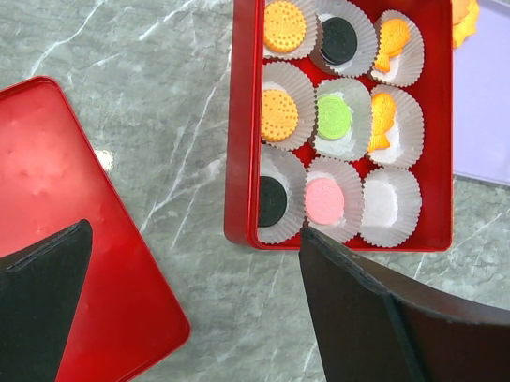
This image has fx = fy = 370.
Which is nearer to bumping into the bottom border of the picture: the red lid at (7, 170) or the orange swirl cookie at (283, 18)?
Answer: the red lid
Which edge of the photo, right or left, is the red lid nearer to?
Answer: left
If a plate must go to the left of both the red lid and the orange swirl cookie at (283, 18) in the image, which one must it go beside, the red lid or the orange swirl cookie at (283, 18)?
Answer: the red lid
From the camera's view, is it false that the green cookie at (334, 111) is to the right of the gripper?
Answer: no
